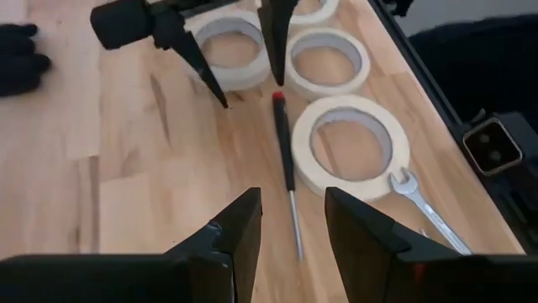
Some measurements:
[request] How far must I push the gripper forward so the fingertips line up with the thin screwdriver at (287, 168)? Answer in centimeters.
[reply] 14.6 cm
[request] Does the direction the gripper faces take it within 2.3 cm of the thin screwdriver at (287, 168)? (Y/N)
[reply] N
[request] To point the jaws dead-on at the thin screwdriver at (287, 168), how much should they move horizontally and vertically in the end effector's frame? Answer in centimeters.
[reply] right: 0.5 cm, then down: 4.8 cm
